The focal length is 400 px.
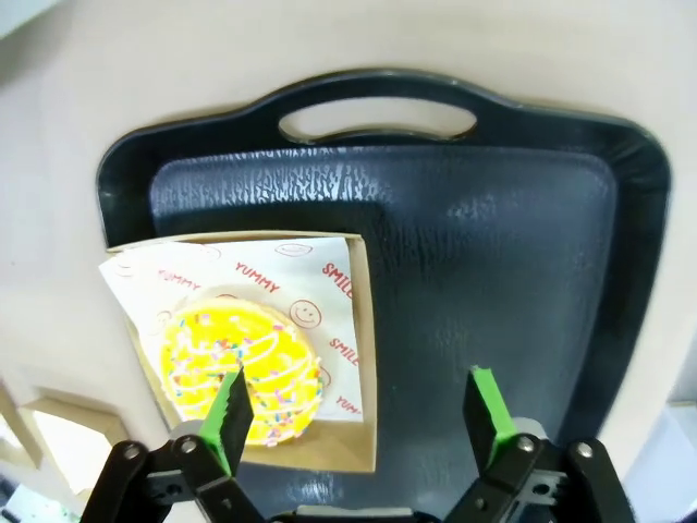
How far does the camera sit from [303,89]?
13.8 cm

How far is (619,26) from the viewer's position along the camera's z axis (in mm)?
136

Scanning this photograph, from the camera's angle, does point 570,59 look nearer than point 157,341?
Yes

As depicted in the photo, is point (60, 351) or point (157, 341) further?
point (60, 351)

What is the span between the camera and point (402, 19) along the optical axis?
0.151 m

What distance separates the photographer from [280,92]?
0.141 m

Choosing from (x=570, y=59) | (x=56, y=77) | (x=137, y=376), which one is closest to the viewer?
(x=570, y=59)

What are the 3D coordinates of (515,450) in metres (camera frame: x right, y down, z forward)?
(0.040, 0.045, 0.085)

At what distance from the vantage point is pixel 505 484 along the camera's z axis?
0.074 metres

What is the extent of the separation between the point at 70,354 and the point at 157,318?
0.153m

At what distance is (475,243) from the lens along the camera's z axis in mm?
189

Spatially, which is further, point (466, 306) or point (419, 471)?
point (419, 471)

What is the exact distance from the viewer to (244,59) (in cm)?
16.4

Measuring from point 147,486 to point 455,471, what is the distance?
0.236m

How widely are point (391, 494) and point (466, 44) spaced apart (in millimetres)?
302

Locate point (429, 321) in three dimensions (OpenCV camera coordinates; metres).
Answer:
(0.041, 0.028, 0.208)

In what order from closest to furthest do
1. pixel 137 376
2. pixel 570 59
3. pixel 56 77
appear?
pixel 570 59
pixel 56 77
pixel 137 376

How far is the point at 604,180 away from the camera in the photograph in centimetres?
16.8

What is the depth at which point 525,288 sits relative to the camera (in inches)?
7.69

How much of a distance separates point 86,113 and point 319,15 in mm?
144

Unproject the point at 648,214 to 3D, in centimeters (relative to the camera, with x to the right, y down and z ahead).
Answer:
(14.5, -2.8, 15.5)

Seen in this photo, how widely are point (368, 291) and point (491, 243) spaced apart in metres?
0.066

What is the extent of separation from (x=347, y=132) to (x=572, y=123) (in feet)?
0.329
